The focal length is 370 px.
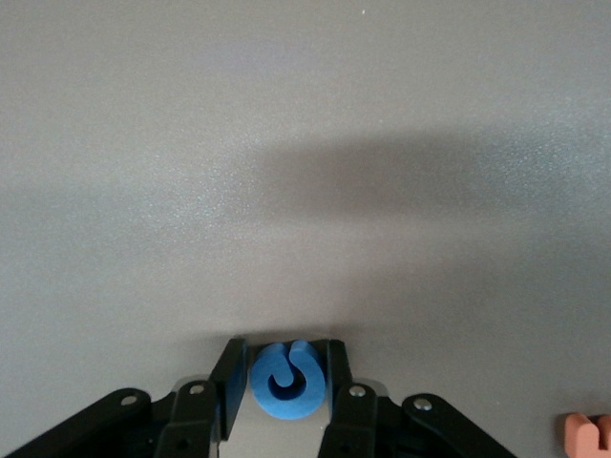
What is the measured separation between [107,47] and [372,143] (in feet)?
0.369

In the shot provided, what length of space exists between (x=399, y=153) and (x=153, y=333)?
12.9 centimetres

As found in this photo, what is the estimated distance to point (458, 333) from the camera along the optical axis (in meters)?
0.151

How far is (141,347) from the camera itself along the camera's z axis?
0.162 m

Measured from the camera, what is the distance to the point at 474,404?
0.508 feet

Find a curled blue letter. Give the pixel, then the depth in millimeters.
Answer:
(285, 386), 158 millimeters

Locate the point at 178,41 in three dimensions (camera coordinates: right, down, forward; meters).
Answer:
(-0.051, -0.075, 0.144)

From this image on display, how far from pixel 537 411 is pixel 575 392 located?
0.017 m

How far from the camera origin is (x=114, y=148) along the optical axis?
15.2 cm

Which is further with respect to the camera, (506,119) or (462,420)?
(506,119)

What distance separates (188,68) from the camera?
14.5 centimetres

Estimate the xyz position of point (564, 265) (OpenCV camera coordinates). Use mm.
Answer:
(101, 13, 145)

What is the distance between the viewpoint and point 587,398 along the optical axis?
0.151m

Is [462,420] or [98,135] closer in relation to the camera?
[462,420]

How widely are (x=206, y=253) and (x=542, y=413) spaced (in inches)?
6.13

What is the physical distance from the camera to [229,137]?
0.485 ft

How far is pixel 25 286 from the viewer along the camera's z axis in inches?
6.40
